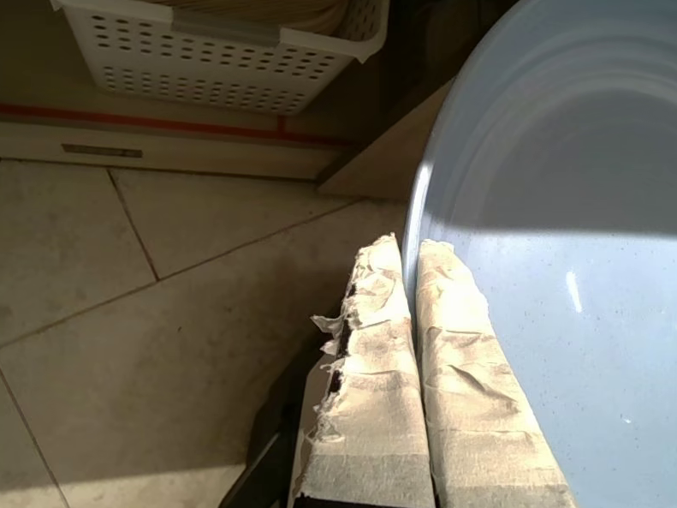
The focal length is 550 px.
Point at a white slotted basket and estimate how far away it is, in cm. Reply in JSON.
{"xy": [164, 53], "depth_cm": 45.0}
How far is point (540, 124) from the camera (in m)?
0.15
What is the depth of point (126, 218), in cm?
62.7
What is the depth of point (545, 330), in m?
0.16
